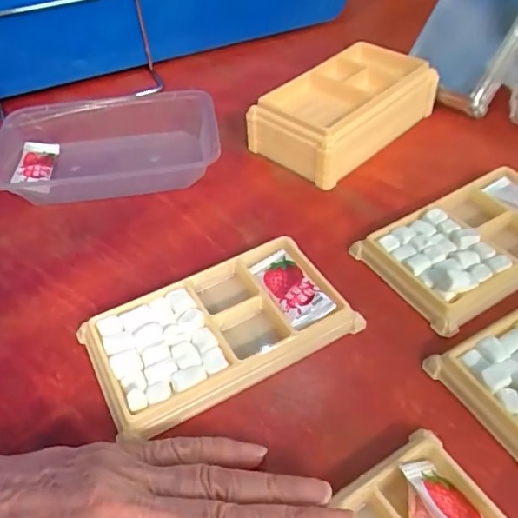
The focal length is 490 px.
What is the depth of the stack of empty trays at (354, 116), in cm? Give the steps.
Endpoints: (272, 160), (412, 56)
Real size ≈ 13.9 cm
Size in the image = √((412 - 272)² + (160 - 56)²) = 174 px
Distance from the camera = focal length · real size / size in the image = 490 · 13.9 / 174 = 39.1 cm
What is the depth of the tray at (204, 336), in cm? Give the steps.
Endpoints: (100, 389), (324, 277)
Real size ≈ 13.6 cm
Size in the image = √((324 - 100)² + (389 - 277)²) = 250 px
Distance from the camera = focal length · real size / size in the image = 490 · 13.6 / 250 = 26.7 cm
